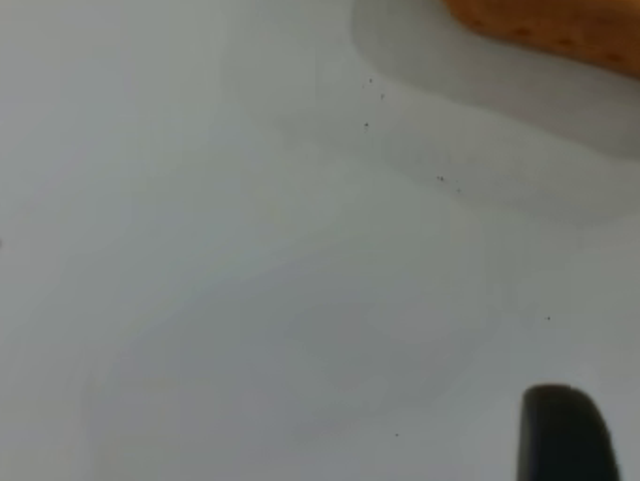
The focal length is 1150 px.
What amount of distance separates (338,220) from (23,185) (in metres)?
0.139

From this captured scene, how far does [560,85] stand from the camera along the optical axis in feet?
1.639

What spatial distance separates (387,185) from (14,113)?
173 millimetres

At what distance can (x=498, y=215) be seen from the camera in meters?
0.475

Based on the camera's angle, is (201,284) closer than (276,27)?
Yes

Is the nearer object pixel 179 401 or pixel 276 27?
pixel 179 401

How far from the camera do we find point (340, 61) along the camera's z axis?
1.698 feet

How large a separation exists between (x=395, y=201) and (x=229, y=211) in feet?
0.231

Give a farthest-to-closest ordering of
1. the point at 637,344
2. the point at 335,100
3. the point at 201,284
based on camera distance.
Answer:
the point at 335,100
the point at 201,284
the point at 637,344

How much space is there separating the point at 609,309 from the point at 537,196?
5.7 centimetres

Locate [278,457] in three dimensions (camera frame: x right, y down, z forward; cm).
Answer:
(-1.6, 8.2, 44.1)

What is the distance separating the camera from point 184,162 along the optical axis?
50.3 centimetres

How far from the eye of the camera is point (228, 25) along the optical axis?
1.749ft

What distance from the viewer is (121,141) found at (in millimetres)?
511

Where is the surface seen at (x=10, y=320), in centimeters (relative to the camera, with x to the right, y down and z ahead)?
(-12.6, 3.2, 47.9)

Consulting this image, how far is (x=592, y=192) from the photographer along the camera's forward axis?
475mm

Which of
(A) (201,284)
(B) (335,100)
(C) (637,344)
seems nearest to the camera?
(C) (637,344)

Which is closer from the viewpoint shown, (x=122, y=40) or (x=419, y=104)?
(x=419, y=104)

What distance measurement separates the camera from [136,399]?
45.8 centimetres

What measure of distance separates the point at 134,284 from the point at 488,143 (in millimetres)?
161

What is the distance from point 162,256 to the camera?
0.484 metres

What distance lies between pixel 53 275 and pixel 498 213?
0.187m

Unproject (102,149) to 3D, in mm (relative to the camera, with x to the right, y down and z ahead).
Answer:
(-96, -40, 510)
